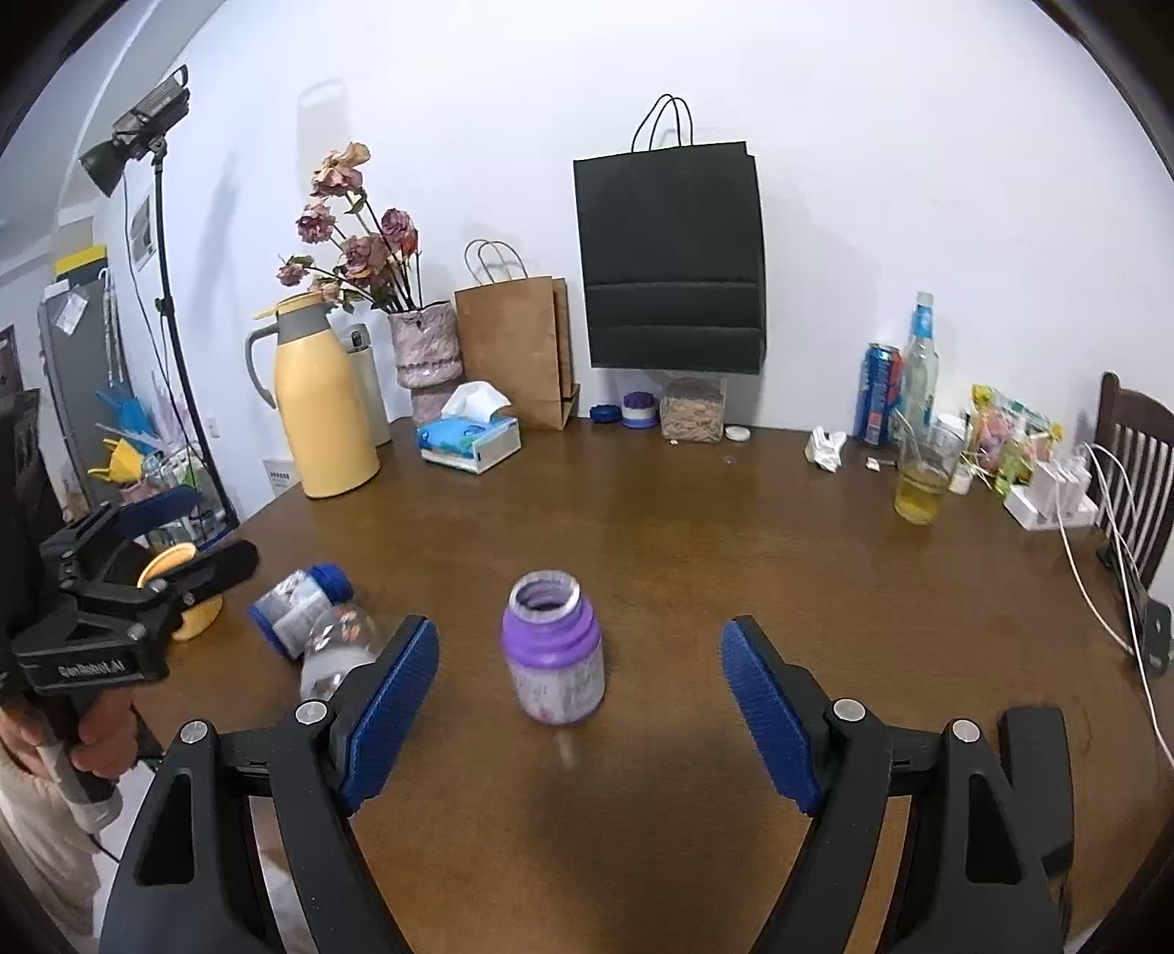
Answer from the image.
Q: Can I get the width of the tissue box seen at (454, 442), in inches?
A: 3.1 in
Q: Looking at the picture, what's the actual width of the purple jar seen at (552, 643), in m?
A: 0.060 m
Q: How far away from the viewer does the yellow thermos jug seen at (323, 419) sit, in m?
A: 0.577 m
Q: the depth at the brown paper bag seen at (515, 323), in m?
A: 0.718 m
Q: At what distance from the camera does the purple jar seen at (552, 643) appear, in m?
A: 0.251 m
